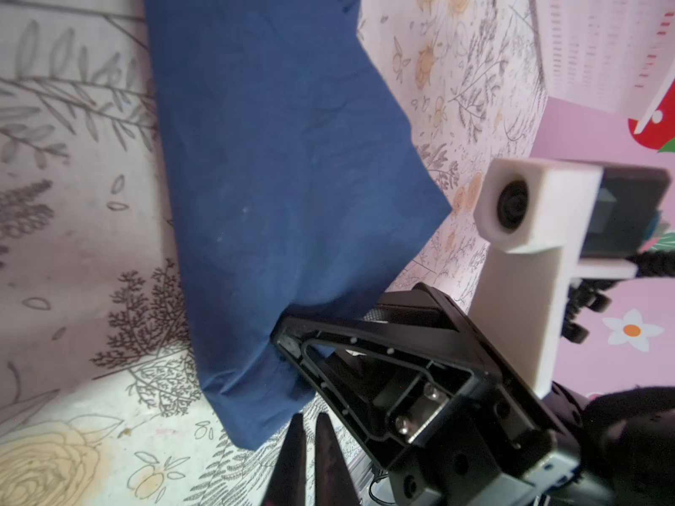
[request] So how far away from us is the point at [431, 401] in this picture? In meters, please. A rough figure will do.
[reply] 0.12 m
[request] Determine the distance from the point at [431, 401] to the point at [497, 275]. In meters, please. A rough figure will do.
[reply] 0.06 m
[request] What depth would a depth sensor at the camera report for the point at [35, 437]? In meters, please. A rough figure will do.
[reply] 0.07 m
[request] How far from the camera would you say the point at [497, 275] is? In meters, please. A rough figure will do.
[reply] 0.14 m
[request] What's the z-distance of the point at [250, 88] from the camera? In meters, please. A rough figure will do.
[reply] 0.08 m
